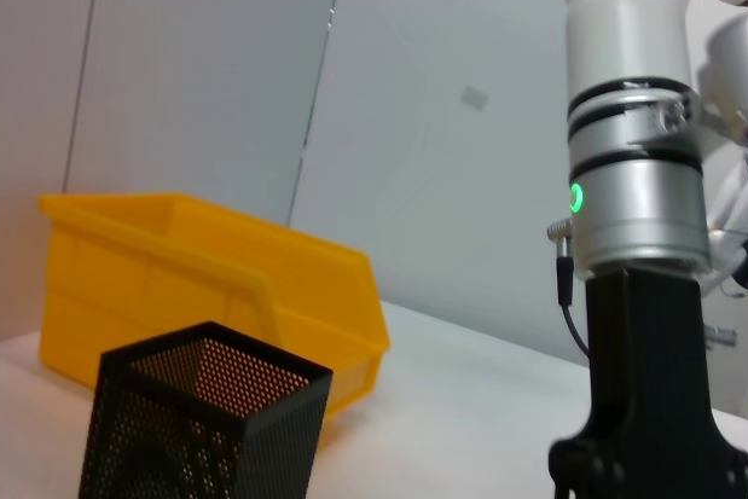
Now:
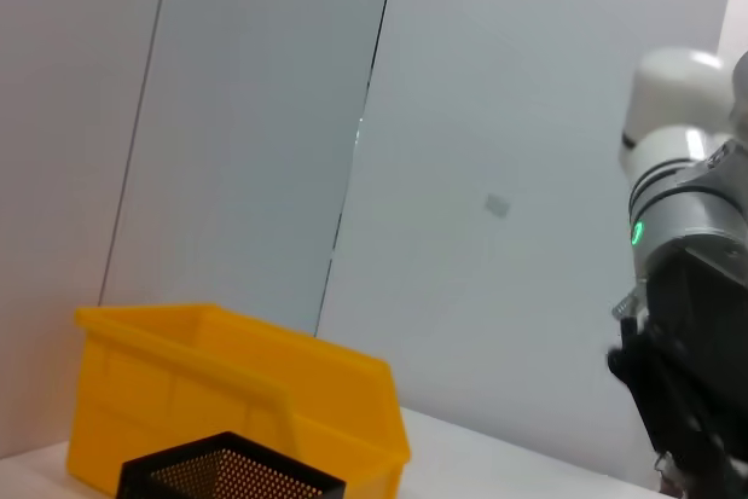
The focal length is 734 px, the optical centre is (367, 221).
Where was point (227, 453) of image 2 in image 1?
[209, 343]
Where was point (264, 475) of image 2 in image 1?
[248, 364]
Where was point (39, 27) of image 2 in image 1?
out of view
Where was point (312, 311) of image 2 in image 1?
[285, 204]
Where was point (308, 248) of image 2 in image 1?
[281, 139]
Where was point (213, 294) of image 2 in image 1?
[184, 185]
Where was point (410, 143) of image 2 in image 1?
[387, 28]
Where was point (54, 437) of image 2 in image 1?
[25, 327]
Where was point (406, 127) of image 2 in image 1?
[384, 11]
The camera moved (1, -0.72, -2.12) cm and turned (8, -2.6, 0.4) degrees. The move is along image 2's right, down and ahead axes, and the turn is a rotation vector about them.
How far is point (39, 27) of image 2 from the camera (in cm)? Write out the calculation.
Same point in image 1: out of view, so can't triangulate
Depth by eye ≈ 49.2 cm
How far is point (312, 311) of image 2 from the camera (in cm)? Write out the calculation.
Same point in image 1: (285, 204)
Lens distortion: small
Without the rotation = (285, 204) rotated by (-8, 2.6, -0.4) degrees = (318, 307)
Parallax in x = 318 - 312 = 6 px, too small to triangulate
Depth by eye ≈ 95.5 cm
